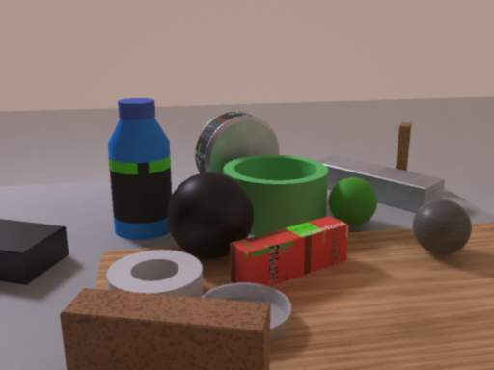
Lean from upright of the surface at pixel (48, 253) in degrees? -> 0
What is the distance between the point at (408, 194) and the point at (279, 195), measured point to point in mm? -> 145
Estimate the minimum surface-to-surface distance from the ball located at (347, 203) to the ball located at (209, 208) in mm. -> 85
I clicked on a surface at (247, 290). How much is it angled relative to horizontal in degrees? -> 83
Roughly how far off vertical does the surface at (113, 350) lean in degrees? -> 0
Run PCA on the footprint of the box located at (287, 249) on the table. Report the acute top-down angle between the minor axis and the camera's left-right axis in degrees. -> 56
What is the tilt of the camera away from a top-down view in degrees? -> 72
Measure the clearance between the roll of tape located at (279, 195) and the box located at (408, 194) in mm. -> 56
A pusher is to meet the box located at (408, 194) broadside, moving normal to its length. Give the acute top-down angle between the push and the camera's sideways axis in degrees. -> 45
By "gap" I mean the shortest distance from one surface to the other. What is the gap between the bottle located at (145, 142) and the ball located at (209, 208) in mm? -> 24
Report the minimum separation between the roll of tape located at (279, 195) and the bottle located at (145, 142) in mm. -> 47
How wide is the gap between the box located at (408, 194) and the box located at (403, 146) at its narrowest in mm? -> 9
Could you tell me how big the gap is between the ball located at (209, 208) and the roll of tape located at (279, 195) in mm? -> 18
